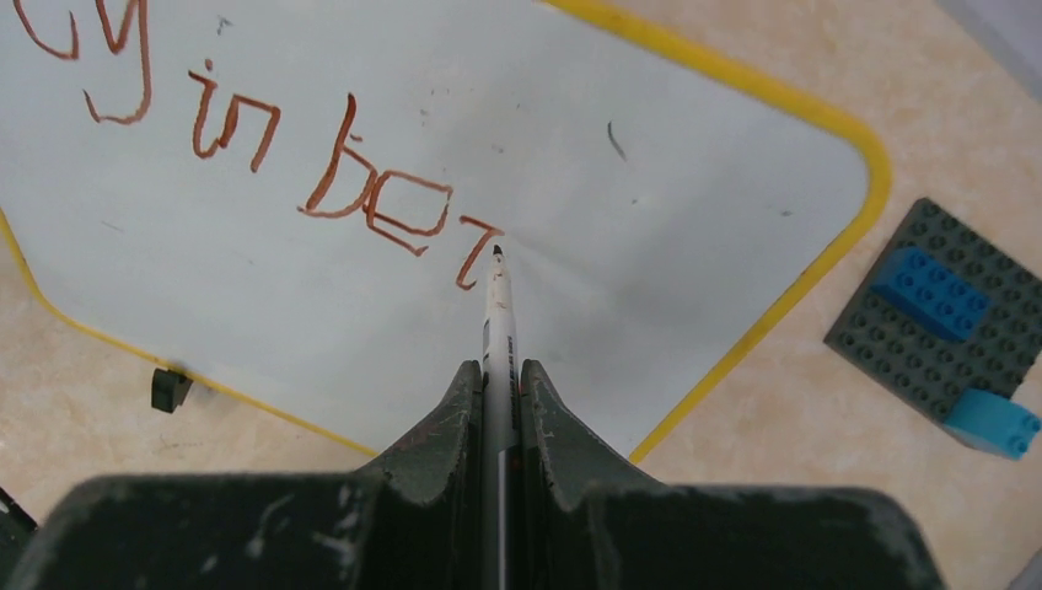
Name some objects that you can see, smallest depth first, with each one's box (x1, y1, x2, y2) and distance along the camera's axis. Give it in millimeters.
- whiteboard with yellow border: [0, 0, 888, 458], 216 mm
- small black plastic block: [151, 369, 193, 413], 315 mm
- blue lego brick: [944, 388, 1042, 460], 344 mm
- blue lego brick: [871, 247, 990, 342], 346 mm
- small black plastic block: [825, 198, 1042, 423], 360 mm

